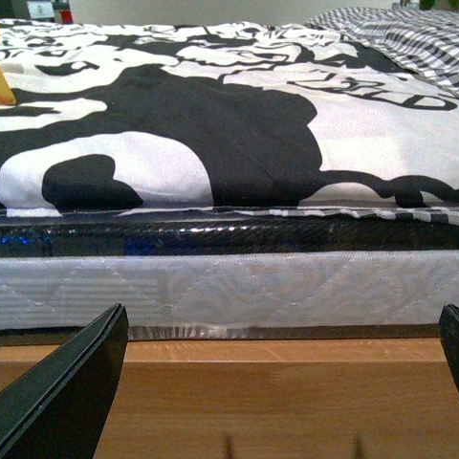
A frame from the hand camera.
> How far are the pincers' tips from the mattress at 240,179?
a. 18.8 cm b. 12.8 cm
b. 12.8 cm
